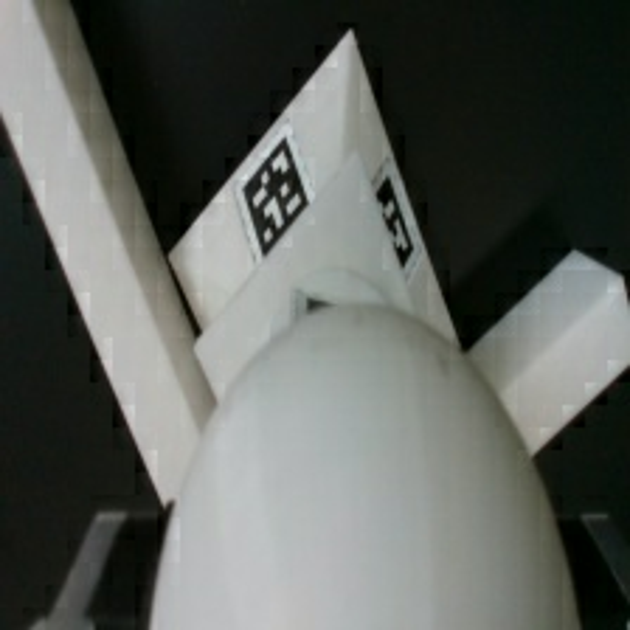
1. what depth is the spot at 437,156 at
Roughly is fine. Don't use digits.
Eighteen centimetres.
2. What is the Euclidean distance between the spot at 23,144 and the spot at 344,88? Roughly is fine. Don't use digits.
Eleven centimetres.
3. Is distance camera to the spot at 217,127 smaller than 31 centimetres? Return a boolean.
True
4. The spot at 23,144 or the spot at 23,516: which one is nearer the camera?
The spot at 23,144.
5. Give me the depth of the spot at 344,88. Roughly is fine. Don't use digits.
Sixteen centimetres.
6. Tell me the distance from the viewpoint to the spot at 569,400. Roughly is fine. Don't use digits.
Sixteen centimetres.
